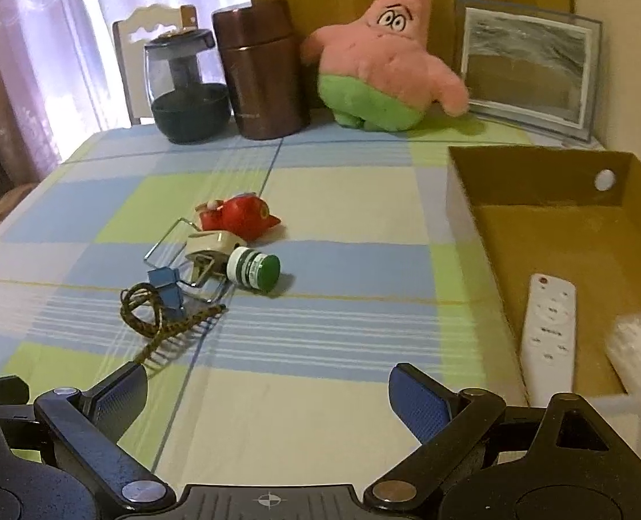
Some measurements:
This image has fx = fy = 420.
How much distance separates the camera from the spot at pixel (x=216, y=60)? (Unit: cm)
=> 58 cm
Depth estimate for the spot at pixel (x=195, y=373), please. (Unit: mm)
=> 285 mm
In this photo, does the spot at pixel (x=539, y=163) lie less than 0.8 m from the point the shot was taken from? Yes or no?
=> yes
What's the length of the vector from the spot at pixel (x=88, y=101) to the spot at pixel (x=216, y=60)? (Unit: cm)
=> 124 cm
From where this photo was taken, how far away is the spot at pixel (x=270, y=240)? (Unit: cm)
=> 40 cm
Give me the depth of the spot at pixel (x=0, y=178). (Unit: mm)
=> 1787 mm
